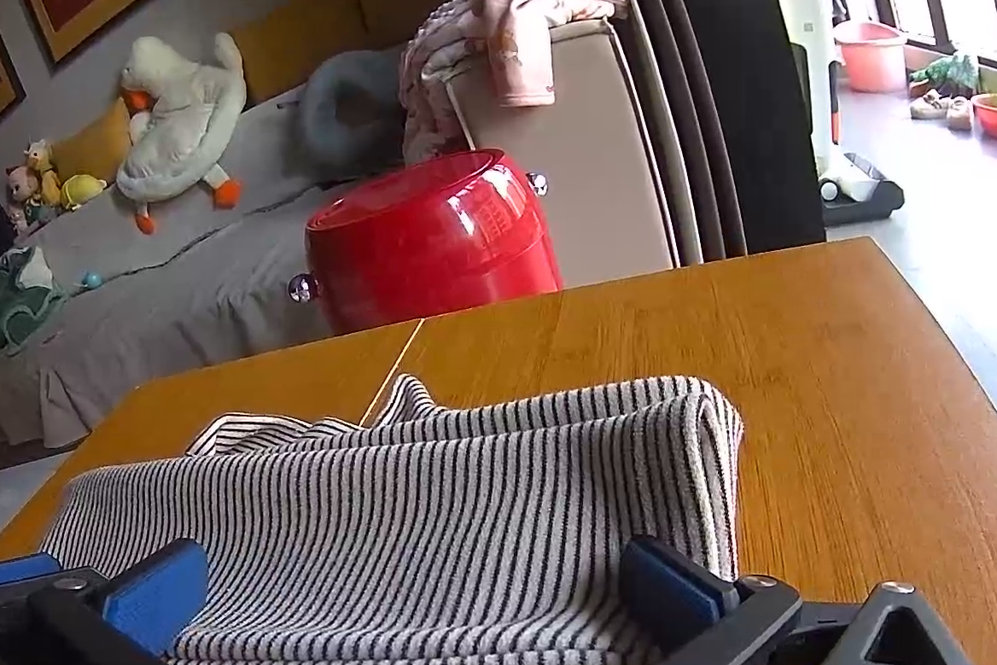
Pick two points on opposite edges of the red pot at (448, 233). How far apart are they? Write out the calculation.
True size ≈ 23.7 cm
Edges: (309, 260), (543, 214)
Size in pixels = √((543 − 309)² + (260 − 214)²) = 238 px
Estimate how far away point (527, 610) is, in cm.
13.3
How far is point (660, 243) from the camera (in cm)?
80.1
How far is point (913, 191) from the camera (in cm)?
133.5
